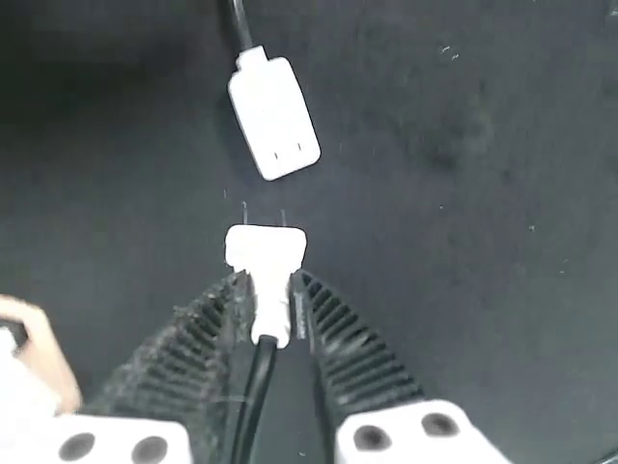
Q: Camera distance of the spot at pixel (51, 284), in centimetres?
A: 21.5 cm
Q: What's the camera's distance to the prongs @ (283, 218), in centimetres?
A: 23.6 cm
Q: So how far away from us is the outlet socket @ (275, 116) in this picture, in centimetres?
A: 20.4 cm
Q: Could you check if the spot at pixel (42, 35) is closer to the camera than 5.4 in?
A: no
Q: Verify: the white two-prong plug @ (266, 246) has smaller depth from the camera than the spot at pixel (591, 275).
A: yes
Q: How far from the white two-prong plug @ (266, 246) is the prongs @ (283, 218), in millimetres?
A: 105 mm
